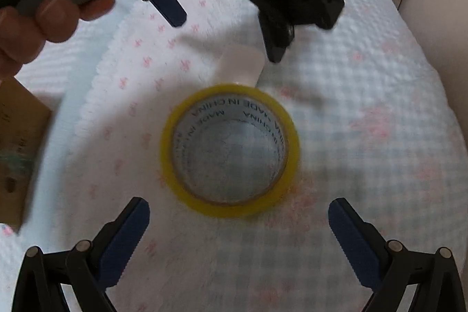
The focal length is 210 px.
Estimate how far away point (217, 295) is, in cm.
12.9
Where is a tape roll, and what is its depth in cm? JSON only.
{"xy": [230, 149], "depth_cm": 17.5}
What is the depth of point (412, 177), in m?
0.15
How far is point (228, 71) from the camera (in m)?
0.20
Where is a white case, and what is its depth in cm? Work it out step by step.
Pixel: (240, 65)
Endpoints: (217, 62), (262, 70)
Apparent span = √((262 - 217)² + (70 - 62)²) = 46 px
Physical span ≈ 4.6 cm
Distance from the camera = focal length × physical span / apparent span = 210 × 4.6 / 46 = 21.0 cm
